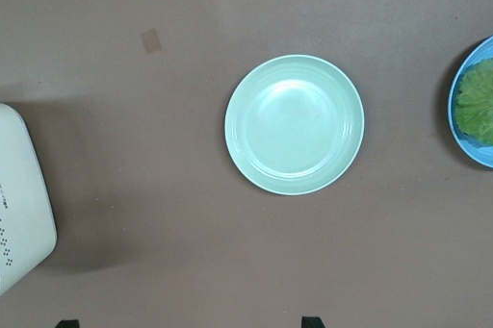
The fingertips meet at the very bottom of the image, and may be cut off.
What movement along the gripper's own three axes takes its tips to the plate at (294, 121) (inches)? Answer in JSON. Use signs: + is right and down and forward. -> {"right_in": 4.8, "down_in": -4.8, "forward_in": 15.5}
